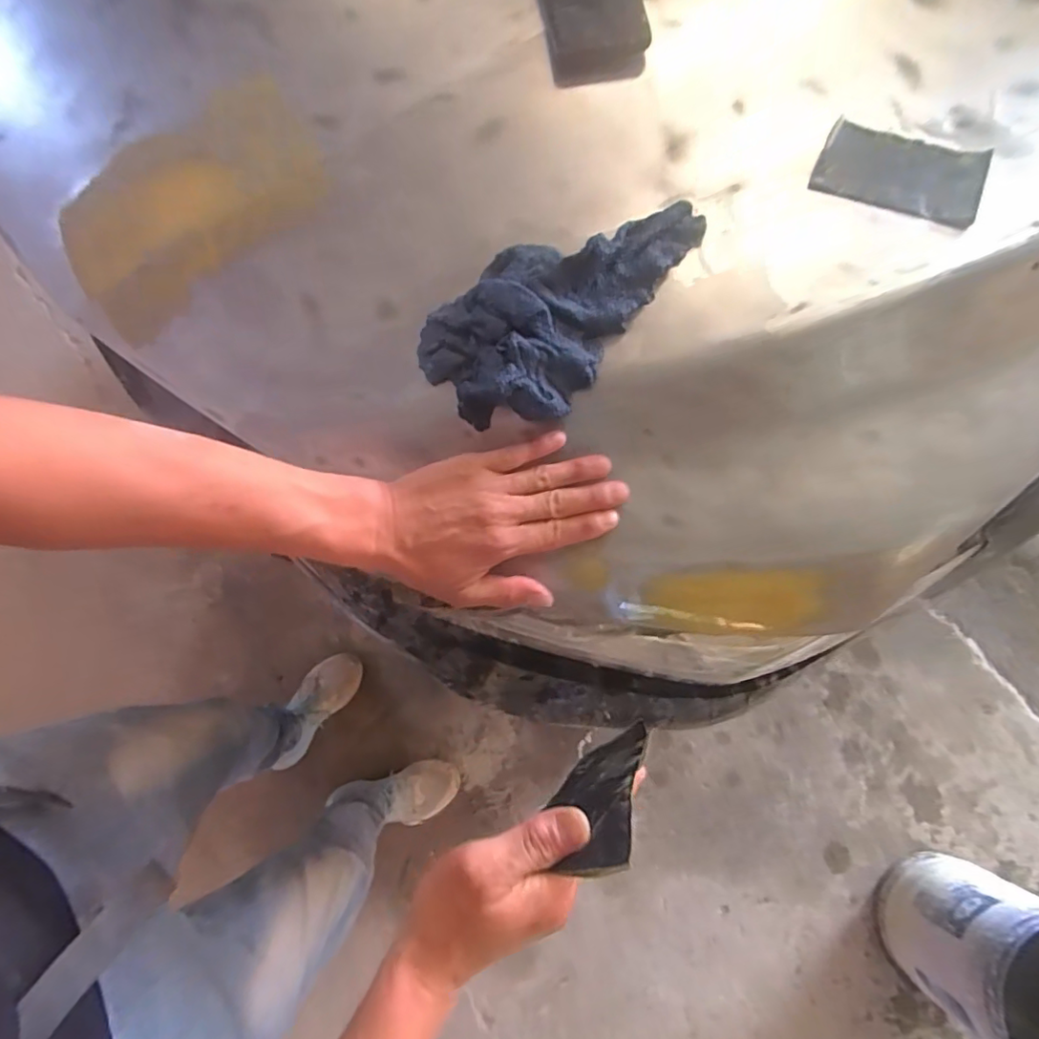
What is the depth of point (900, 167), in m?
0.417
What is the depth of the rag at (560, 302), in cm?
41.7
